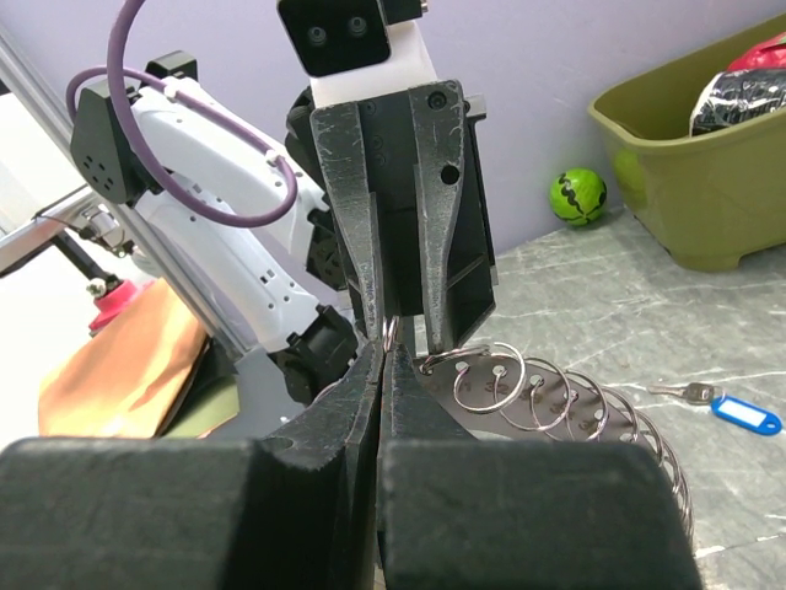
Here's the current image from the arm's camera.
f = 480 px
1. Would shifting the green ball to the right, in the camera's view, reduce its clearance from the small silver key at (700, 393)?
Yes.
2. A person stands across from the camera looking straight at it. To that person, is the green ball on the right or left side of the small silver key at (700, 393)?
Right.
3. Between the blue tag at (735, 411) and the image centre, which has the larger pixel x-coordinate, the object or the centre?
The object.
